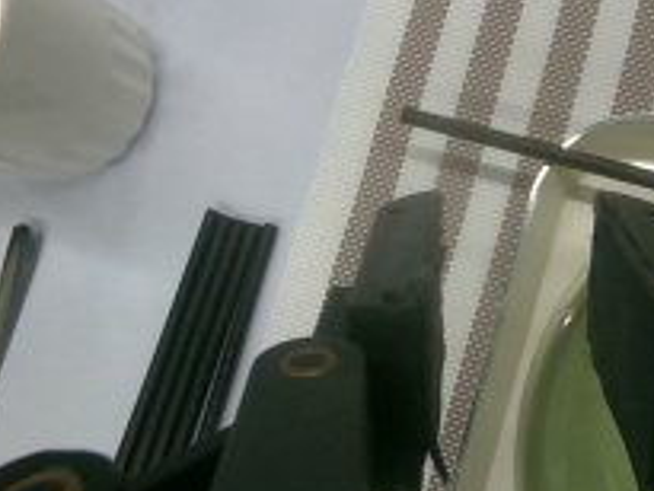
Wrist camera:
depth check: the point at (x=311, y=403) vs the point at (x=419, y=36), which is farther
The point at (x=419, y=36)
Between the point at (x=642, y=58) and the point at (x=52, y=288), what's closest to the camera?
The point at (x=642, y=58)
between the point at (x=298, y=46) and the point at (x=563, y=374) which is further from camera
The point at (x=298, y=46)
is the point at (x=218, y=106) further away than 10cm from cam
Yes
